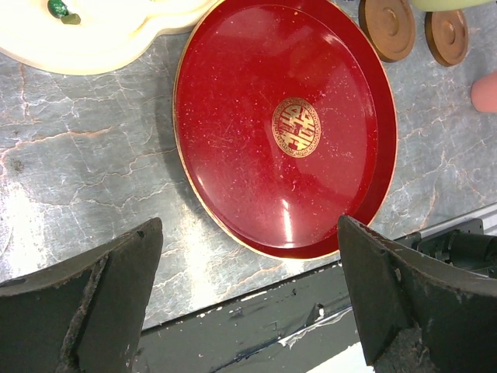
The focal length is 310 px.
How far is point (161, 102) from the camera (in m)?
0.285
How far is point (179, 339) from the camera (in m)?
0.291
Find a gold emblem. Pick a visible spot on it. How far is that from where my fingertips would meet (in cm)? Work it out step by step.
Where the fingertips would meet: at (248, 227), depth ≈ 14.9 cm
Gold emblem: at (296, 120), depth ≈ 35.6 cm
Ahead = object depth − fingertip depth = 35.6 − 14.9 = 20.7 cm
Right of the fingertips ≈ 5.2 cm
Down from the fingertips ≈ -9.8 cm
Distance = √(ahead² + right² + down²) = √(20.7² + 5.2² + (-9.8)²) = 23.5 cm
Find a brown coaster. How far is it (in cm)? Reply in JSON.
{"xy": [385, 19], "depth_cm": 42.9}
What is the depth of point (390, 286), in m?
0.093
